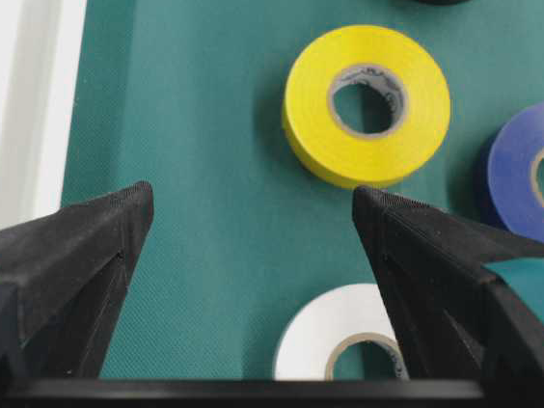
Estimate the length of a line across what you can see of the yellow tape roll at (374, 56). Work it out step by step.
Physical size ≈ 7.4 cm
Edge pixels: (284, 106), (449, 106)
Size in the image = 449 − 284 = 165 px
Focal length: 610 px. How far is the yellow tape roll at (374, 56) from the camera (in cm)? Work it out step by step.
Depth = focal length × physical size ÷ size in the image = 610 × 7.4 ÷ 165 = 27.4 cm
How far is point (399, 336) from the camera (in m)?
0.14
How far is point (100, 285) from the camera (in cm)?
14.1
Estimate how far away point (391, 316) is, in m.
0.14
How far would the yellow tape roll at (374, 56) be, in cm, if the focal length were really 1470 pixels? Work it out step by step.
Depth = focal length × physical size ÷ size in the image = 1470 × 7.4 ÷ 165 = 65.9 cm
